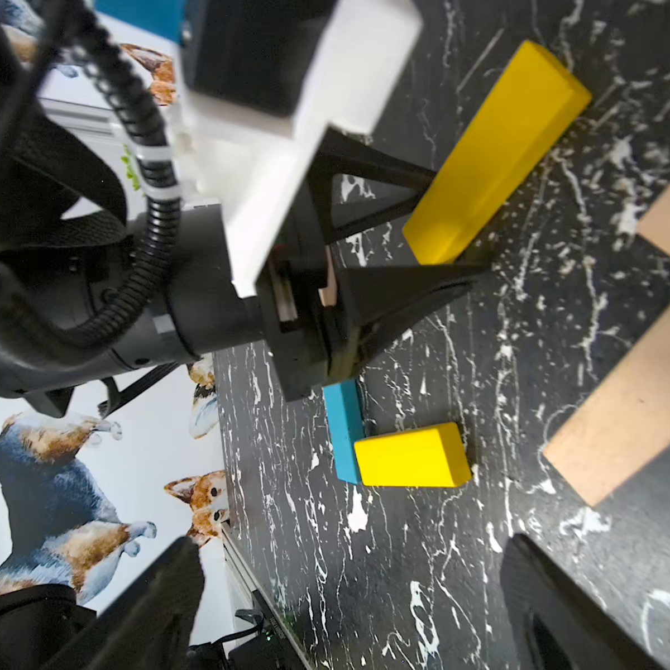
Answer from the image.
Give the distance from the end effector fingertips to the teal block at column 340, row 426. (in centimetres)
The fingertips are 19.7 centimeters from the teal block at column 340, row 426.
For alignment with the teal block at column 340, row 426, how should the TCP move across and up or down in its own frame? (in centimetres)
The alignment correction needed for the teal block at column 340, row 426 in the gripper's frame is 1.2 centimeters to the left and 9.9 centimeters down.
